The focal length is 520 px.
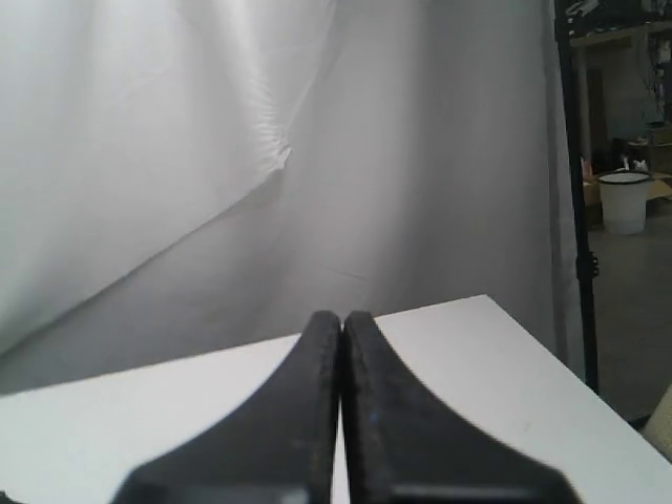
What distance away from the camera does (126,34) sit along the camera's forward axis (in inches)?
29.65

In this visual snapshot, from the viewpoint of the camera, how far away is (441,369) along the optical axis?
1.840 feet

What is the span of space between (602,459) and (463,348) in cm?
20.0

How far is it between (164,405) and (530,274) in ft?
2.285

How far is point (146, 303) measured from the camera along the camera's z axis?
2.888 ft

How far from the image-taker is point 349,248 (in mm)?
899

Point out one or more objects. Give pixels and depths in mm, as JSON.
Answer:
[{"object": "white bucket", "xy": [625, 202], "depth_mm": 2504}, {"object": "dark stand pole", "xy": [574, 190], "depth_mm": 919}]

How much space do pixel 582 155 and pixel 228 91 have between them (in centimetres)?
60.5

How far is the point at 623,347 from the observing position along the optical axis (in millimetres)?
1682

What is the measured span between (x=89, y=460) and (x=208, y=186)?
44.3 centimetres

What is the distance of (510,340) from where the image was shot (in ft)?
1.947

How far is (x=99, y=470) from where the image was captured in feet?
1.604

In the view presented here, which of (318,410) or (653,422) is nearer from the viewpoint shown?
(318,410)

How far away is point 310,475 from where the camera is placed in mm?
54

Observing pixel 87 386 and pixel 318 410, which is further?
pixel 87 386

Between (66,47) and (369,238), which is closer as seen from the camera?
(66,47)

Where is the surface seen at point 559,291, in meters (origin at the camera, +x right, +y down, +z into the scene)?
(0.424, 0.114, 0.987)

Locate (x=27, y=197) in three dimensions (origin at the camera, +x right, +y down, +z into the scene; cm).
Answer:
(-47.2, -5.1, 80.2)
